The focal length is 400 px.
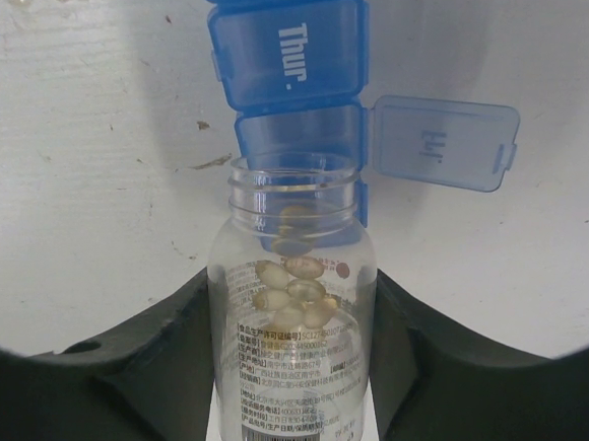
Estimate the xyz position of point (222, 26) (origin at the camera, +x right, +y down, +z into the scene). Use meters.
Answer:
(-0.017, -0.047, 0.095)

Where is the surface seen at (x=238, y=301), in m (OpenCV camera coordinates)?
(-0.015, 0.022, 0.107)

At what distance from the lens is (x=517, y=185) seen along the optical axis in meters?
0.17

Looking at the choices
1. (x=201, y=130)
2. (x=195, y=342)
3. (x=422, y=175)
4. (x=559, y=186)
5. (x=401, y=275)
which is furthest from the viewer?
(x=401, y=275)

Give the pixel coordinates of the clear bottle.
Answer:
[296,382]

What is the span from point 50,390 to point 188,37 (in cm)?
10.4

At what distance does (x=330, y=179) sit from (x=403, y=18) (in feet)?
0.18

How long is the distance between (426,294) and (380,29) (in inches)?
5.78

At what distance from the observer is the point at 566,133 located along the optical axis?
0.15 meters

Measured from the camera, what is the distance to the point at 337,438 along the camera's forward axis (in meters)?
0.11

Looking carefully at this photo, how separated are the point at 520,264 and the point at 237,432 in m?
0.17

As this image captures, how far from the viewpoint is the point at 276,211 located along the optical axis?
10.4 centimetres

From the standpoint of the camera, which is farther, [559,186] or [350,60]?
[559,186]

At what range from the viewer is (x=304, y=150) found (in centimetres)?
12.0

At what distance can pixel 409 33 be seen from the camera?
0.12 metres

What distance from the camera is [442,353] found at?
0.219 feet

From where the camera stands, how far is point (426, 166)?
118 mm

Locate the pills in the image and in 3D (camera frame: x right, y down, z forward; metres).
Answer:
(306,289), at (0.003, 0.018, 0.104)

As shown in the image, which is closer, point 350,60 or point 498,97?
point 350,60
